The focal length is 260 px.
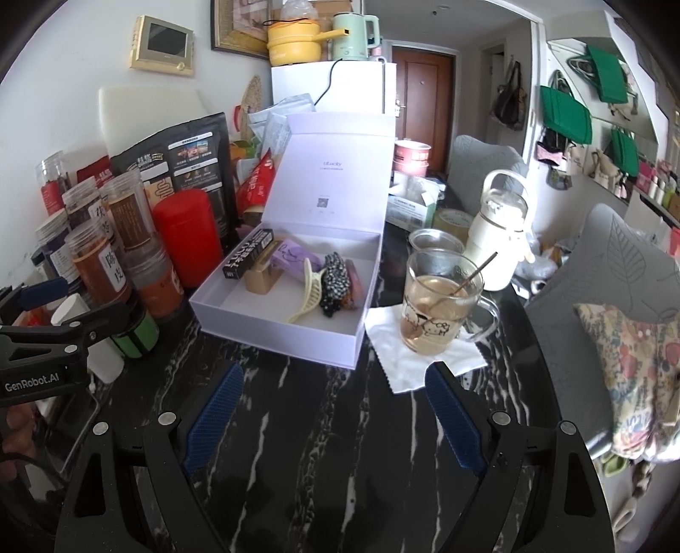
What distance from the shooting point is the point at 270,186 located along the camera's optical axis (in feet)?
1.573

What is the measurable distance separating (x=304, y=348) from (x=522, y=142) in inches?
84.40

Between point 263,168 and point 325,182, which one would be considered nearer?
point 325,182

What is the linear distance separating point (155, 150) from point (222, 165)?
0.458 ft

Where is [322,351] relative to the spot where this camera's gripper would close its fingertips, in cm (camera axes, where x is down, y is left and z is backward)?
(3.2, 1.5, -16.1)

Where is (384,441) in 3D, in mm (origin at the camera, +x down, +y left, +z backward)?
(152, -50, -229)

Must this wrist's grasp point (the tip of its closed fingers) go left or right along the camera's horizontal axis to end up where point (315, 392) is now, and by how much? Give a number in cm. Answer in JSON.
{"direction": "left", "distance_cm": 2.2}

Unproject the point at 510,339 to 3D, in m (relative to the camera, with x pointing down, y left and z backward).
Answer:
(0.071, -0.258, -0.317)

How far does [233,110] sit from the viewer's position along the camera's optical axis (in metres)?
0.736

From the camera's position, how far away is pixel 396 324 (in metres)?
0.343

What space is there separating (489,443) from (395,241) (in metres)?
0.485

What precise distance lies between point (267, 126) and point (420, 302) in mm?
611

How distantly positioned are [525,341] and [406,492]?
0.275 meters

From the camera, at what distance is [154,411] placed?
0.241 metres

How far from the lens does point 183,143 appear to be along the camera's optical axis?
1.195 ft

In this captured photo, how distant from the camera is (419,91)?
2.786 m

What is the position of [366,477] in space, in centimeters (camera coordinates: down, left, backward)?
(17.7, -3.1, -20.1)

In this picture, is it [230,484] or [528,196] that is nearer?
[230,484]

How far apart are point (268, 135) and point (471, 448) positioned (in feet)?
2.385

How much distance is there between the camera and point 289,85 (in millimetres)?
817

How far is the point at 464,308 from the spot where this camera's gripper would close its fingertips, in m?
0.170

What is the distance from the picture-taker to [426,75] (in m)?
2.575

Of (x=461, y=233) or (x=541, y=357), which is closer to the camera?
(x=541, y=357)

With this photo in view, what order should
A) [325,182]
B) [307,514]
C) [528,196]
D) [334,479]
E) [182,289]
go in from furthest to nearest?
[325,182] → [182,289] → [528,196] → [334,479] → [307,514]

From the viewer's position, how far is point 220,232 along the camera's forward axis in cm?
48.5

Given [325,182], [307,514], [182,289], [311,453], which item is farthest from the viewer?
[325,182]

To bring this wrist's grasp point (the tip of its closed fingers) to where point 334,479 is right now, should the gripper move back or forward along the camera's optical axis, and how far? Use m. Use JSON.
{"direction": "forward", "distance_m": 0.072}
